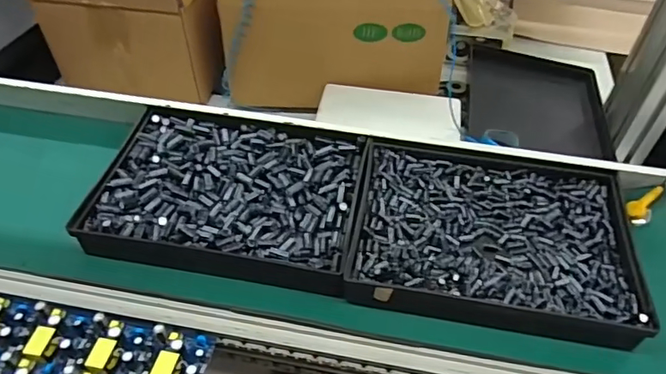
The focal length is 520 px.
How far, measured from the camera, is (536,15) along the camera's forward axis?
3.285 feet

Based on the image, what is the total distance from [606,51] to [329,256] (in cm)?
74.7

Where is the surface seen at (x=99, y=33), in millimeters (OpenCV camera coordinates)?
(-316, -208, 703)

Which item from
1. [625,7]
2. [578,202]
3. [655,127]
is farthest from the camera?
[625,7]

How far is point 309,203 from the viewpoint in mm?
470

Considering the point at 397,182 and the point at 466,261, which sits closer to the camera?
the point at 466,261

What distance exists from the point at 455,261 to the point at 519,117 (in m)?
0.406

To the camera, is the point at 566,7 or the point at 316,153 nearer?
the point at 316,153

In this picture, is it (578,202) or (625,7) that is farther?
(625,7)

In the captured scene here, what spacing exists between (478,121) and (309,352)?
46.6 cm

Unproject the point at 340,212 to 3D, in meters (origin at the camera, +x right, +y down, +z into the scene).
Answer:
(0.006, 0.022, 0.455)

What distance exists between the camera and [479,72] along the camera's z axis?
31.40 inches

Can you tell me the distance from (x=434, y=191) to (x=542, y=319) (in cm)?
14.7

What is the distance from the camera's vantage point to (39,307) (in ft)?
1.320

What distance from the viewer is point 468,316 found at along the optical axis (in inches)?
15.24

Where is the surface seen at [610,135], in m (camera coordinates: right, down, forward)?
(0.377, -0.070, 0.705)

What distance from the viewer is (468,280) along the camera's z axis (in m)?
0.403

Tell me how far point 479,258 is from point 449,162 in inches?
4.13

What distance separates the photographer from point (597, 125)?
2.449 feet

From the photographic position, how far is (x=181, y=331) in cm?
40.5

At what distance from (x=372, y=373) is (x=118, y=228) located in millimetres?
233

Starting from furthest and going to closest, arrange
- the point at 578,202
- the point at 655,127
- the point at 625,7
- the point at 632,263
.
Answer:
the point at 625,7 → the point at 655,127 → the point at 578,202 → the point at 632,263

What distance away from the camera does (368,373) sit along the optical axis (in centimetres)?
39.3
